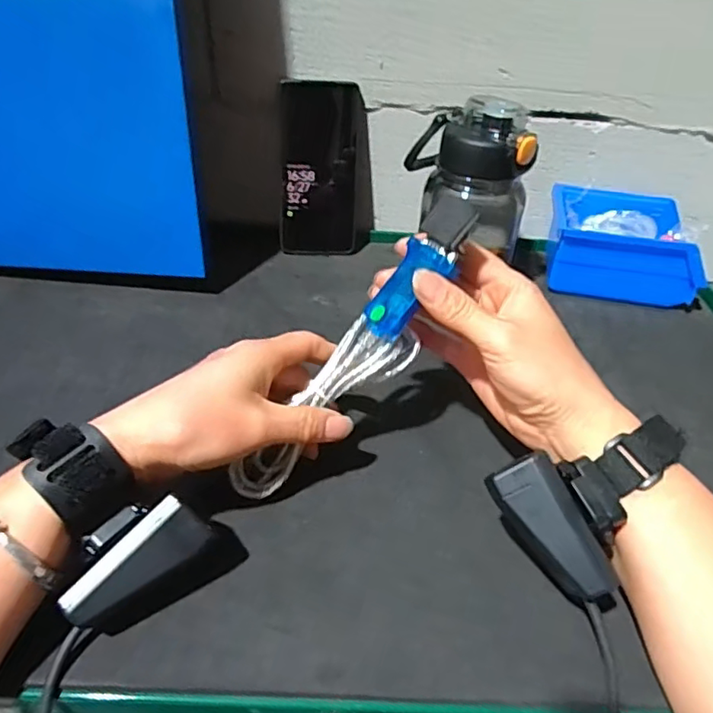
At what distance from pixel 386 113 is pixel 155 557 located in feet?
1.48

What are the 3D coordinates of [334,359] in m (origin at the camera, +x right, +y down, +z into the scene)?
(-0.013, 0.002, 0.348)

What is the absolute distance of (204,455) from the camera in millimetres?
291

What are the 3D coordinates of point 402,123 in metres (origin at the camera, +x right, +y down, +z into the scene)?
(0.045, -0.226, 0.567)

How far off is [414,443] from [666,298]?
30.6 cm

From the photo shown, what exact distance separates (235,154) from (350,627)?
0.47m

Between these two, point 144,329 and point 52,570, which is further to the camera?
point 144,329

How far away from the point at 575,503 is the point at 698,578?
58 millimetres

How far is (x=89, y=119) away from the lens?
746mm

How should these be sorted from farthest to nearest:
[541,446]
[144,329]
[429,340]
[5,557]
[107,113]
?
[107,113]
[144,329]
[429,340]
[541,446]
[5,557]

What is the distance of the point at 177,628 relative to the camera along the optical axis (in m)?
0.29

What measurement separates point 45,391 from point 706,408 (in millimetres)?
488

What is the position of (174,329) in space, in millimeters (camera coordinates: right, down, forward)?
(-154, -23, 495)

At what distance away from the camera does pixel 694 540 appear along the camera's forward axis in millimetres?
264

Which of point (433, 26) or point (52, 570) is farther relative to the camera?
point (433, 26)

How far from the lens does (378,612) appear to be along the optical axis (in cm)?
30.1

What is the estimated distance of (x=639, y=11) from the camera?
1.670 ft

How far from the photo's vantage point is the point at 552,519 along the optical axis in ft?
0.91

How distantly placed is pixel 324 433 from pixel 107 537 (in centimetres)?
12.1

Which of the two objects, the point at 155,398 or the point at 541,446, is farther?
the point at 541,446

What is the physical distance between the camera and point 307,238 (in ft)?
2.61

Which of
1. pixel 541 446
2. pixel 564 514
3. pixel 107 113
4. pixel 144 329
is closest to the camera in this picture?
pixel 564 514

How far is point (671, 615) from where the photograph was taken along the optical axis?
261mm
